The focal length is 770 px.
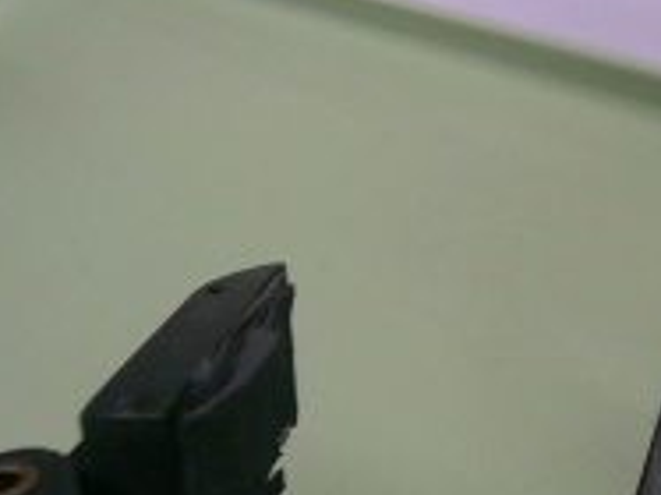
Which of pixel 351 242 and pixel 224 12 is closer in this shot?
pixel 351 242

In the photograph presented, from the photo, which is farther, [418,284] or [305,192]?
[305,192]

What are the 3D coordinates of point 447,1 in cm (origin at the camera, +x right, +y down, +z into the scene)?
(3.6, -7.4, 23.1)

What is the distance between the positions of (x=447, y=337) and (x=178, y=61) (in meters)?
0.147

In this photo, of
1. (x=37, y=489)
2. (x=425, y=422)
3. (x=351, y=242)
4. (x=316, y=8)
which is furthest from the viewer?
(x=316, y=8)

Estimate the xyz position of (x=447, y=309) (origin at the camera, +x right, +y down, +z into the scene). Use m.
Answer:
(0.029, 0.015, 0.189)

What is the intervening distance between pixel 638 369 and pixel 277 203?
11.5 cm

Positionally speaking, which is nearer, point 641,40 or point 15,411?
point 641,40

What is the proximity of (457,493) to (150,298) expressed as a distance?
11.5cm

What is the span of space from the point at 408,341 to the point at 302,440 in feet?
0.120

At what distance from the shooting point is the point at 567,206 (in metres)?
0.183

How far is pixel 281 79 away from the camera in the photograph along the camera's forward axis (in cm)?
24.9

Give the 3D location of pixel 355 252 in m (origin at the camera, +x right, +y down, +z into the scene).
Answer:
(0.007, 0.002, 0.210)

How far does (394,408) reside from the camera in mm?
187

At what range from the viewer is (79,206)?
27.4 centimetres

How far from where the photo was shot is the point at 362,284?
0.205 metres

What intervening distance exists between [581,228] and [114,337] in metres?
0.142

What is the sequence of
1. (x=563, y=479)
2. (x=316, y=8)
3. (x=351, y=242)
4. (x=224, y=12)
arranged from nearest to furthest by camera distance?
(x=563, y=479) → (x=351, y=242) → (x=316, y=8) → (x=224, y=12)

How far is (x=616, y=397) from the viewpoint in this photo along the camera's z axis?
159 millimetres

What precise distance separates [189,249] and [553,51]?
121 millimetres

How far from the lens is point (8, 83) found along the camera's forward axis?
322 millimetres

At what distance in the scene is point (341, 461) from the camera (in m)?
0.189

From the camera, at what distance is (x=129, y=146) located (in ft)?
0.896
